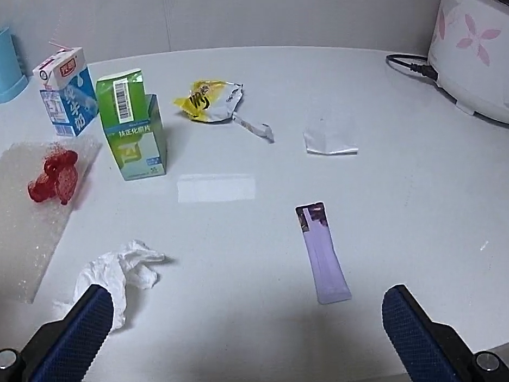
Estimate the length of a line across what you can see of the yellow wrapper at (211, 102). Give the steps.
Physical size ~ 8.6 cm
Edge pixels: (173, 102), (240, 102)
Size in the image = 240 - 173 = 67 px
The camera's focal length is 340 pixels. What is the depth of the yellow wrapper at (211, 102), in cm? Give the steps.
Depth = focal length * physical size / size in the image = 340 * 8.6 / 67 = 43.6 cm
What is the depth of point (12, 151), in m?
0.38
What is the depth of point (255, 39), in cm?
55.2
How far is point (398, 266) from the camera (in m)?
0.27
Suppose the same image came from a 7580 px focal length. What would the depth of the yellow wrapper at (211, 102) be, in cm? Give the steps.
Depth = focal length * physical size / size in the image = 7580 * 8.6 / 67 = 973.0 cm
